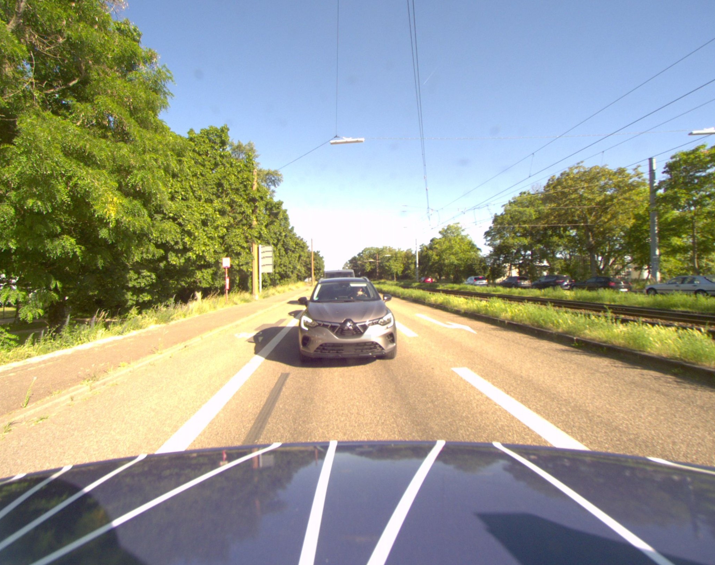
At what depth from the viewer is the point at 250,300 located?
22529 mm

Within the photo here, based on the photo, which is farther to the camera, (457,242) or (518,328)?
(457,242)

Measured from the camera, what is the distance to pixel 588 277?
121ft

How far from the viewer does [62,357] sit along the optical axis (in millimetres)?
6848

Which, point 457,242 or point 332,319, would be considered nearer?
point 332,319

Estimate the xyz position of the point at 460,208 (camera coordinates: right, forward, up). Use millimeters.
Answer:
(8624, 27736, 6249)

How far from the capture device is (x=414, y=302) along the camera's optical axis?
19926mm

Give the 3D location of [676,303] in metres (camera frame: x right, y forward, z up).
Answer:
(12.14, 13.19, -0.82)

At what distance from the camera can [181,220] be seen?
1099 cm

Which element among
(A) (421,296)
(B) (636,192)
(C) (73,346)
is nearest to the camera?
(C) (73,346)

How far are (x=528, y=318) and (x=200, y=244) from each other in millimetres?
11923

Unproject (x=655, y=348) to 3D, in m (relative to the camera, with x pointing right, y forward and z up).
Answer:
(5.04, 5.83, -1.12)

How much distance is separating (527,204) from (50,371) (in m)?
50.6

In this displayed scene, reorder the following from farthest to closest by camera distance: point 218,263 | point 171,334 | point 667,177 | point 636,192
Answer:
point 636,192 > point 667,177 > point 218,263 > point 171,334

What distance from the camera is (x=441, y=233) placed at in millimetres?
73057

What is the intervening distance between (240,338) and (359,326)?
548cm

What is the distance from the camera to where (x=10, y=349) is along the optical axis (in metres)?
7.50

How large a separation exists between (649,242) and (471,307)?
28791mm

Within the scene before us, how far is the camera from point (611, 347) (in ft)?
21.0

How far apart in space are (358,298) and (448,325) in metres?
4.54

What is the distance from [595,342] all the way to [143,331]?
12.3 m

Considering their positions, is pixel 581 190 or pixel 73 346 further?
pixel 581 190

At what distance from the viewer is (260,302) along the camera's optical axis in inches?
912
